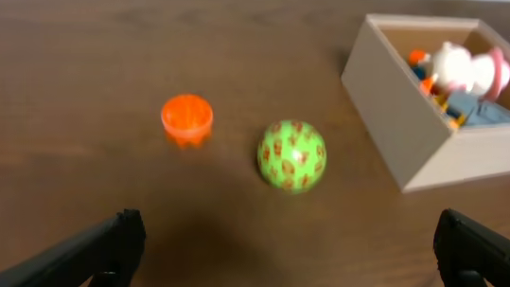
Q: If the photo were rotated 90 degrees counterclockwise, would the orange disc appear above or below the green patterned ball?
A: below
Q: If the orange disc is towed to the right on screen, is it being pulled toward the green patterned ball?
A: yes
